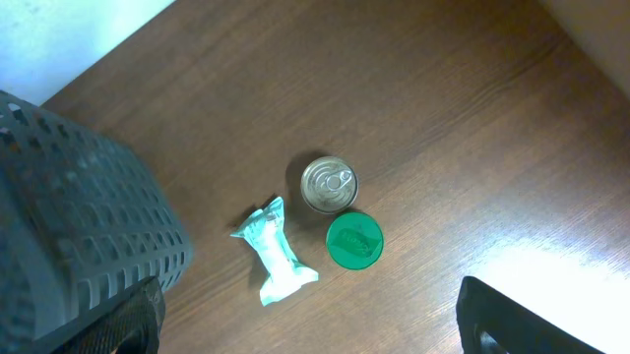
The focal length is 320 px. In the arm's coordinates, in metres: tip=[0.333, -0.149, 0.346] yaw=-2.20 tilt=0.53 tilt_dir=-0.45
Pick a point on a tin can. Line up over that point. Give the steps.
Tin can: pixel (329, 177)
Spot straight below the gripper: (337, 229)
Error right in the image ≈ -0.013 m
Error up in the image ≈ 0.065 m
Image right, in the arm's axes = (cos(yaw), sin(yaw)) = (cos(-2.20), sin(-2.20)) = (-0.589, -0.808)
Image up, in the arm's axes = (-sin(yaw), cos(yaw)) = (0.808, -0.589)
Move = error right × image right + error up × image up = -0.013 × (-0.589, -0.808) + 0.065 × (0.808, -0.589) = (0.060, -0.028) m
Goal = tip + move = (0.333, -0.149) + (0.060, -0.028) = (0.393, -0.177) m
Distance to move = √(0.060² + (-0.028)²) = 0.066 m
Lined up to begin with (within 0.02 m)? 0.066 ≥ 0.02, so no
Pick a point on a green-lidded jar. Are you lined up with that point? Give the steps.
Green-lidded jar: pixel (355, 240)
Spot straight below the gripper: (337, 229)
Error right in the image ≈ 0.020 m
Error up in the image ≈ -0.012 m
Image right, in the arm's axes = (cos(yaw), sin(yaw)) = (cos(-2.20), sin(-2.20)) = (-0.589, -0.808)
Image up, in the arm's axes = (-sin(yaw), cos(yaw)) = (0.808, -0.589)
Move = error right × image right + error up × image up = 0.020 × (-0.589, -0.808) + (-0.012) × (0.808, -0.589) = (-0.021, -0.009) m
Goal = tip + move = (0.333, -0.149) + (-0.021, -0.009) = (0.312, -0.158) m
Distance to move = √((-0.021)² + (-0.009)²) = 0.023 m
Lined up (within 0.02 m)? 0.023 ≥ 0.02, so no
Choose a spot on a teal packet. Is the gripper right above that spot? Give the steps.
Teal packet: pixel (261, 231)
Spot straight below the gripper: (337, 229)
Error right in the image ≈ -0.102 m
Error up in the image ≈ -0.008 m
Image right, in the arm's axes = (cos(yaw), sin(yaw)) = (cos(-2.20), sin(-2.20)) = (-0.589, -0.808)
Image up, in the arm's axes = (-sin(yaw), cos(yaw)) = (0.808, -0.589)
Move = error right × image right + error up × image up = -0.102 × (-0.589, -0.808) + (-0.008) × (0.808, -0.589) = (0.054, 0.087) m
Goal = tip + move = (0.333, -0.149) + (0.054, 0.087) = (0.387, -0.062) m
Distance to move = √(0.054² + 0.087²) = 0.102 m
Lined up (within 0.02 m)? 0.102 ≥ 0.02, so no
